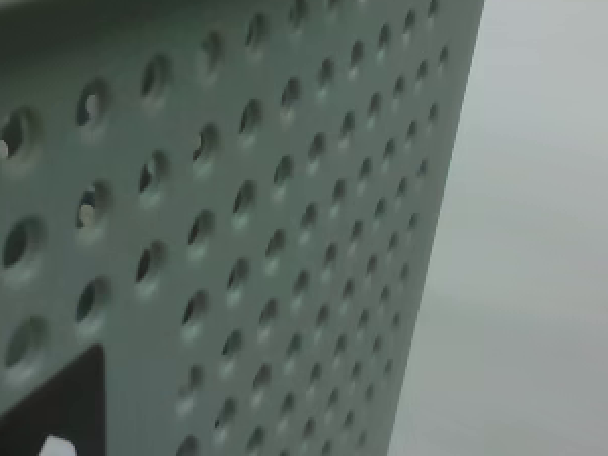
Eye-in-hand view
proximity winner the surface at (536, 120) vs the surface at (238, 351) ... the surface at (238, 351)
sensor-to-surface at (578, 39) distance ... 0.642 metres
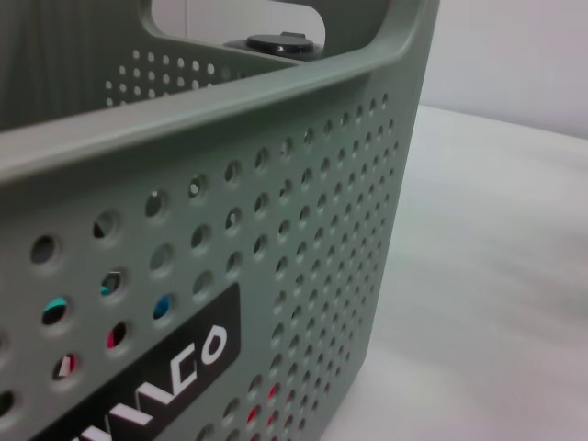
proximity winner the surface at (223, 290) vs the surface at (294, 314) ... the surface at (223, 290)
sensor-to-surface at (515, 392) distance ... 0.268 metres
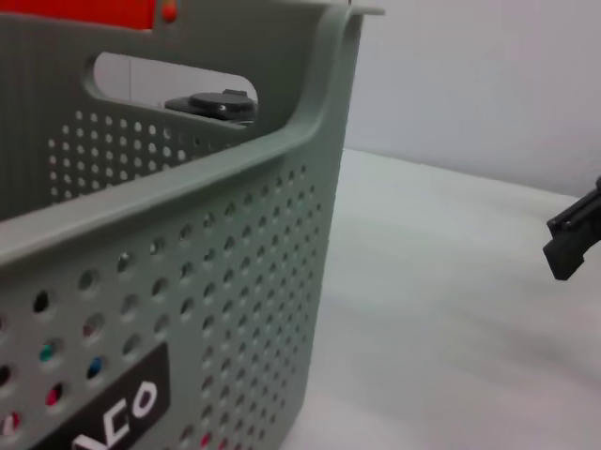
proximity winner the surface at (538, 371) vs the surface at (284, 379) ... the surface at (284, 379)
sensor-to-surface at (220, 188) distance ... 0.149 metres
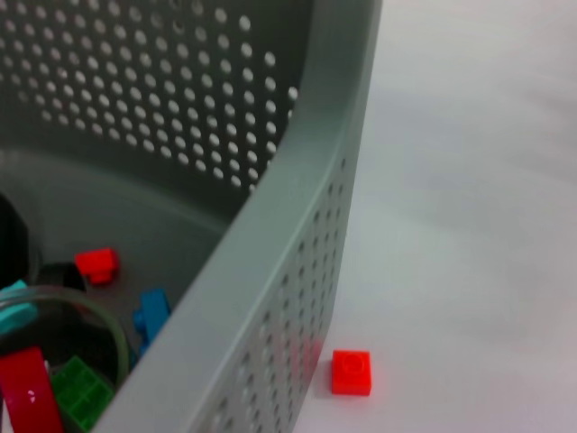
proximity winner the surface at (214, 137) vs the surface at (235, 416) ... the surface at (235, 416)
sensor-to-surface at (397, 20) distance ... 0.409 metres
